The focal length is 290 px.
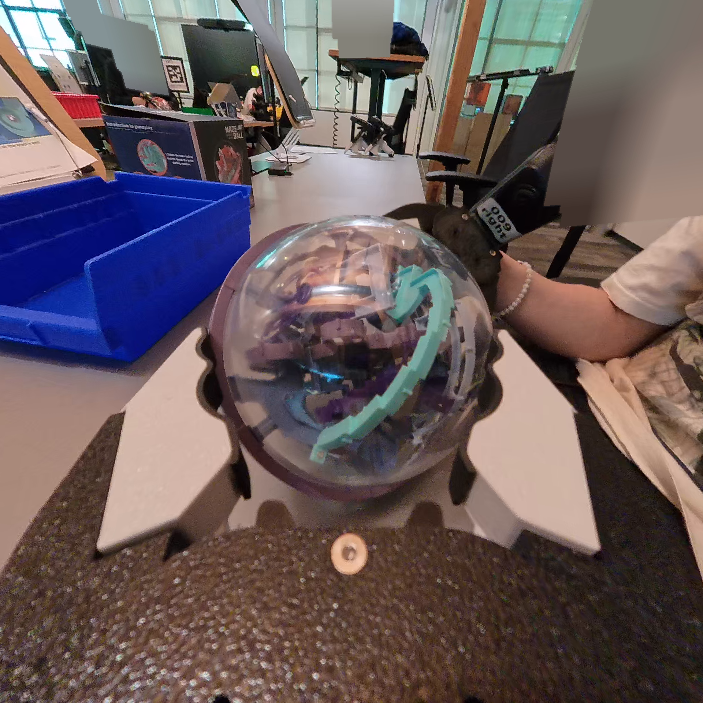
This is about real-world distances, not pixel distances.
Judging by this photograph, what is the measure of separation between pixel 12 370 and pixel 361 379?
33.7 centimetres

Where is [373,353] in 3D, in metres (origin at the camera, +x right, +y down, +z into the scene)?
(0.009, 0.001, 0.125)

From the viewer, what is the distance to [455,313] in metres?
0.131

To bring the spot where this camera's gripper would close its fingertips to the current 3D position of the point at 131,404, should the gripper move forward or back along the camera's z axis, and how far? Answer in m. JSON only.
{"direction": "back", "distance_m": 0.067}

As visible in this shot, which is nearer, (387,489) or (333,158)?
(387,489)

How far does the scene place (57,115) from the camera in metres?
0.402

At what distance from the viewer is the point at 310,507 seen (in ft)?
0.619

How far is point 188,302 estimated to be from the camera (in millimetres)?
343

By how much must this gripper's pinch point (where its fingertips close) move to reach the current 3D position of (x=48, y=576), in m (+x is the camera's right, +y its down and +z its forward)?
(-0.052, 0.053, -0.102)

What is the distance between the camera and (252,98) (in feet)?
12.788

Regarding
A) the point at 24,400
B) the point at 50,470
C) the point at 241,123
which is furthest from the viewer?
the point at 241,123

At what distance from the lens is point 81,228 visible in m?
0.393

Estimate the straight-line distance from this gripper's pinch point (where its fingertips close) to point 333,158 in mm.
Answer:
1591

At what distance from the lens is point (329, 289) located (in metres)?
0.129

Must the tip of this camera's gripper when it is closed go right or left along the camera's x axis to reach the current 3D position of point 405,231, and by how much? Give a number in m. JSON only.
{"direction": "right", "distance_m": 0.026}

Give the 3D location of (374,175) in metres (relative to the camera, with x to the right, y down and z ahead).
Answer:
(0.089, -0.672, 1.129)

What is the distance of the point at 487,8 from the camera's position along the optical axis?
485.8 centimetres

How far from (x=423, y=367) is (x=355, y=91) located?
4.715 meters

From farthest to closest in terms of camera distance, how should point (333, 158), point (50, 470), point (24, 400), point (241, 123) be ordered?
point (333, 158) → point (241, 123) → point (24, 400) → point (50, 470)

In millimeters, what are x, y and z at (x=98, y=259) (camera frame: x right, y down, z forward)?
(-187, -68, 218)

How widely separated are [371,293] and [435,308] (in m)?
0.028

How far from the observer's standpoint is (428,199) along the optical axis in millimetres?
3864

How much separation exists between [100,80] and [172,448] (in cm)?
469.7

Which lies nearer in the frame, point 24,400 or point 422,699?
point 422,699

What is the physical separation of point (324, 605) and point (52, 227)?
1.699 ft

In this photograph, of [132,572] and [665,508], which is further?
[665,508]

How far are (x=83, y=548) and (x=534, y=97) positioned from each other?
5.636 feet
